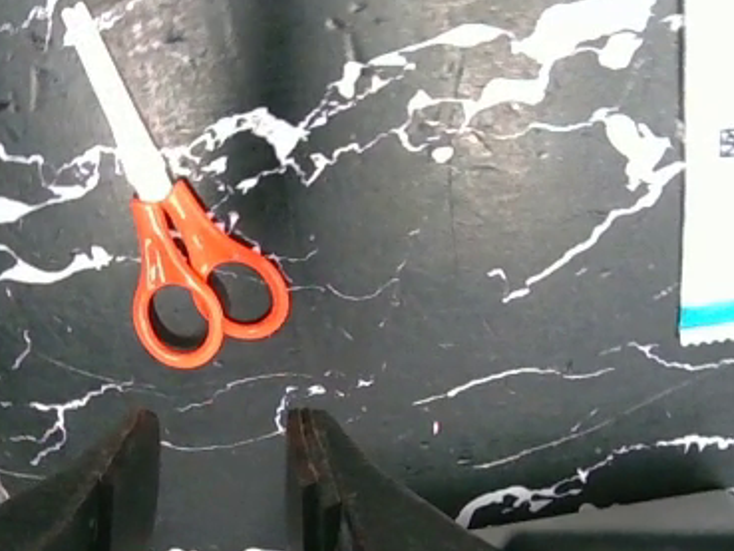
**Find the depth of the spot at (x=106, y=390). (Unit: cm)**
21.5cm.

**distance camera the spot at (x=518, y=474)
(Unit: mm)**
235mm.

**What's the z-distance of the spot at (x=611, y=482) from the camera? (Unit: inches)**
9.4in.

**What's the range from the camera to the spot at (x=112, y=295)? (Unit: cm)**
20.2cm.

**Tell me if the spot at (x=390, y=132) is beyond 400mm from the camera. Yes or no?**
No.

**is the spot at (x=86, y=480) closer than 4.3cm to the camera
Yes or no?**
No.

